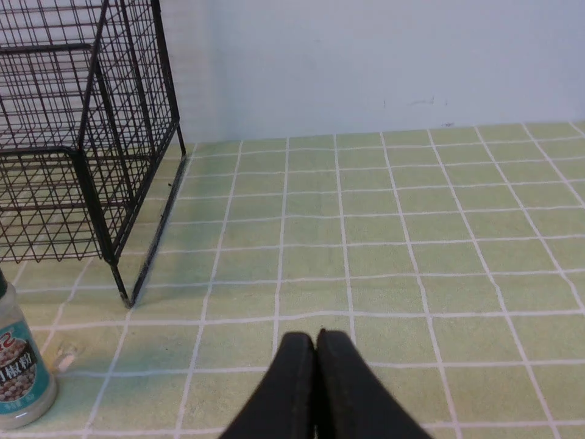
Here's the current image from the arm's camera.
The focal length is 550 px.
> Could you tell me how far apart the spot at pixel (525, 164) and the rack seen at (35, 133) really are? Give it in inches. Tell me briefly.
Best guess: 19.0 in.
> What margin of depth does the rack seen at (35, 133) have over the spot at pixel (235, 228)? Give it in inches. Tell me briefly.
Close to 4.9 in.
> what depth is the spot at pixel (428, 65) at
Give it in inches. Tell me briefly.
That's 21.3 in.
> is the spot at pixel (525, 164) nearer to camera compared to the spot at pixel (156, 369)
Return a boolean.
False
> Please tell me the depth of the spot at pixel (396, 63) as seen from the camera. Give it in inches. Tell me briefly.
It's about 21.3 in away.
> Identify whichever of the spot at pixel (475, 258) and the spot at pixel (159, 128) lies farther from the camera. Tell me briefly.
Probably the spot at pixel (159, 128).
